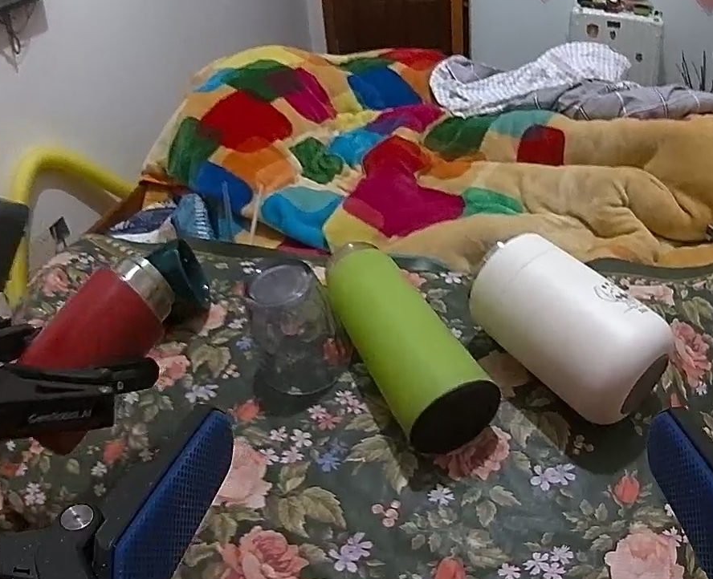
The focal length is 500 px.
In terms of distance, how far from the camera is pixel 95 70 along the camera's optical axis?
139.3cm

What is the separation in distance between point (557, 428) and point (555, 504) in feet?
0.189

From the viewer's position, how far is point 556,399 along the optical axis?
32.7 centimetres

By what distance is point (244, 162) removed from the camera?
0.795m

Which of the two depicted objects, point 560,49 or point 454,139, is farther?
point 560,49

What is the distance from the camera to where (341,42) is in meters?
2.788

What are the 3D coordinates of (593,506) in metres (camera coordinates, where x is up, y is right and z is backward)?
(-0.138, 0.142, -0.262)

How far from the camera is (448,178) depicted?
2.483 feet

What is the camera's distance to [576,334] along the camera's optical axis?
0.279m

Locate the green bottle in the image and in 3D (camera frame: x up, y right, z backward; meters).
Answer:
(411, 353), at (-0.040, 0.034, -0.310)

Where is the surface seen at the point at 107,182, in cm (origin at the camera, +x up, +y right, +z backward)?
(34.1, -83.7, -147.9)

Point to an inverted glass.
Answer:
[295, 337]

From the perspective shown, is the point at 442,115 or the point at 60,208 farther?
the point at 60,208

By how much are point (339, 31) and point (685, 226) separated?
2.710m

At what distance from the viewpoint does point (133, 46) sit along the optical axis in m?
1.527

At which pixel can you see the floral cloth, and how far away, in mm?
[451, 513], 282 mm

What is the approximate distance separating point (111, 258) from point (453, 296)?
1.969 ft

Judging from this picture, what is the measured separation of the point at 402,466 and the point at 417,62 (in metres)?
1.034

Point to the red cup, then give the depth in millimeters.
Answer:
(102, 315), 247 millimeters

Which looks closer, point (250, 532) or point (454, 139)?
point (250, 532)

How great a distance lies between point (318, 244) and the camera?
2.300ft
